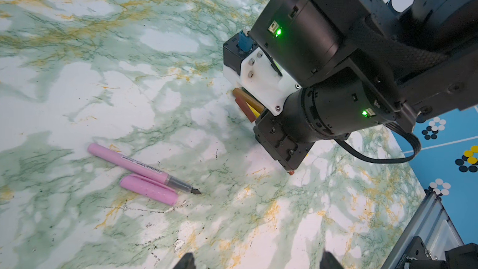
Is the pink cap leftward or rightward of the gripper? left
